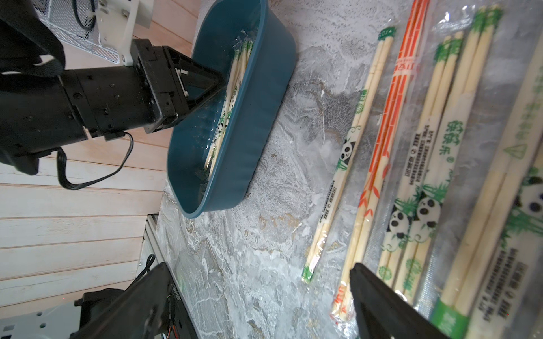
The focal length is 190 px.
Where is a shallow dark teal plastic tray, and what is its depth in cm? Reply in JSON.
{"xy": [232, 15], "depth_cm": 25.2}
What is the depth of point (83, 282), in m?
0.535
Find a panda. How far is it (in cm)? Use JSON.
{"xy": [428, 208], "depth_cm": 11.5}
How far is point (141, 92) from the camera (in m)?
0.179
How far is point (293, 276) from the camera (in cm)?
18.5
